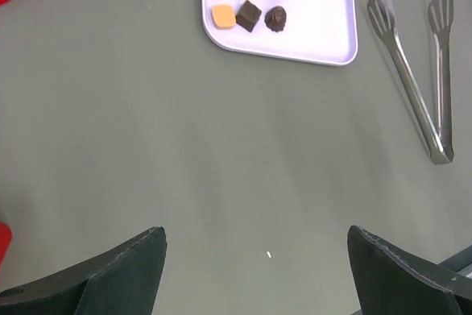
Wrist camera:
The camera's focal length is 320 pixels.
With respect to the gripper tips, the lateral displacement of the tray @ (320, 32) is 8.7 centimetres to the right.
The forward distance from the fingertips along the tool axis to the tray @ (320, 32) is 36.9 centimetres.
